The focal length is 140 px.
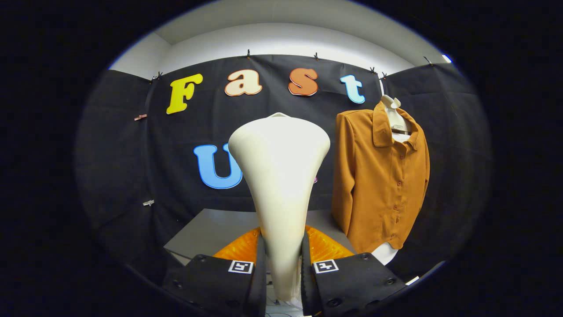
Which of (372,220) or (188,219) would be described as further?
(188,219)

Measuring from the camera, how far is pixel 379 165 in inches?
13.22

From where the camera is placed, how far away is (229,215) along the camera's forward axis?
1.566ft

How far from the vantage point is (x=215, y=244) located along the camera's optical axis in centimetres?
31.6

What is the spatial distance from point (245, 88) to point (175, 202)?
99.7 centimetres

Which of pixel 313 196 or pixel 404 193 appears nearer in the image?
pixel 404 193

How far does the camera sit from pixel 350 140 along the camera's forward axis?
336 millimetres

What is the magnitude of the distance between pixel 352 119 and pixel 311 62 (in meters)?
0.857

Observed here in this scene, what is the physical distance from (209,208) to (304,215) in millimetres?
923

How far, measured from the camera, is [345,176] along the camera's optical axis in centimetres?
34.6

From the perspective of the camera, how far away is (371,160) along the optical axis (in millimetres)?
334

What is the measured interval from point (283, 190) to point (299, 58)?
1139mm

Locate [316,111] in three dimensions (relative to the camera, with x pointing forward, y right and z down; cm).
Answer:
(86.9, 20.9, -39.9)

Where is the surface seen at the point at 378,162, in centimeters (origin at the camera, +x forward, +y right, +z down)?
(33.6, 26.1, -0.5)

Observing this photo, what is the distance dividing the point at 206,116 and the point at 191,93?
246 mm

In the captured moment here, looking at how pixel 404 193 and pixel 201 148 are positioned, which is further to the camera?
pixel 201 148

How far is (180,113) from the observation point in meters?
0.693

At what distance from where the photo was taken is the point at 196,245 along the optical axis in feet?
0.956

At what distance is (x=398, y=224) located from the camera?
0.343 meters

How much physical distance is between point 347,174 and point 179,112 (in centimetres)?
99.9

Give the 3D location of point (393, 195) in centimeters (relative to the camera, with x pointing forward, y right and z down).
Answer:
(34.5, 33.9, 11.0)
